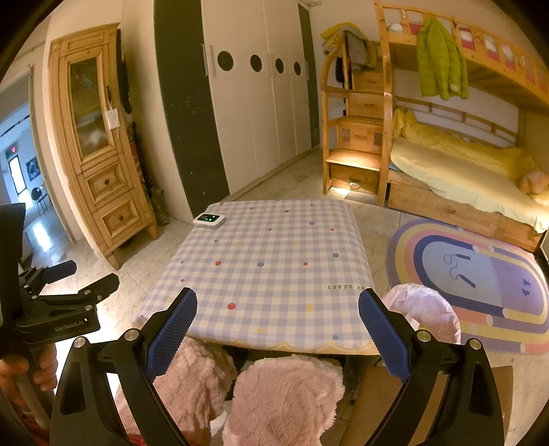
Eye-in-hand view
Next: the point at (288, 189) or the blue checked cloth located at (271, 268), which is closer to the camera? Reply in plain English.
Of the point at (288, 189) and the blue checked cloth located at (271, 268), the camera is closer to the blue checked cloth located at (271, 268).
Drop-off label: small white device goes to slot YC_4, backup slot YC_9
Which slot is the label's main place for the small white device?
The main place for the small white device is slot YC_4.
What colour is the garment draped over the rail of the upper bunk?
Lime green
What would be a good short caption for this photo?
Gripper facing a table in a bunk-bed room
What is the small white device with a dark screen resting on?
The checked tablecloth
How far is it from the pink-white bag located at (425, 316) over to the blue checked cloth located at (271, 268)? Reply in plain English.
Measured point to point, the pink-white bag located at (425, 316) and the blue checked cloth located at (271, 268) are 19.6 inches apart.
